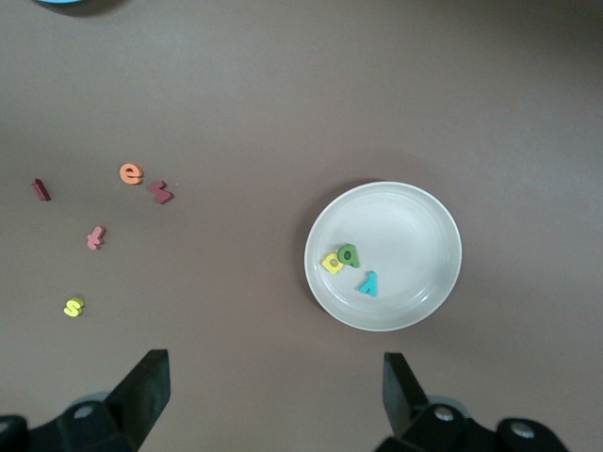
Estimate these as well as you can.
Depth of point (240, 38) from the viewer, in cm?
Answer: It's roughly 42.7 centimeters from the lens.
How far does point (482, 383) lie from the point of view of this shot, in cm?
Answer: Estimated at 52.1 centimeters.
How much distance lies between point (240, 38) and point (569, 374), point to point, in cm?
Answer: Roughly 63.2 centimeters.
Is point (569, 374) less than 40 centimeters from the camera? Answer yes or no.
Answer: No.
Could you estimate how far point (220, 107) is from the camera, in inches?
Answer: About 17.6 inches.
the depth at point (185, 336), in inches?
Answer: It's about 20.4 inches away.
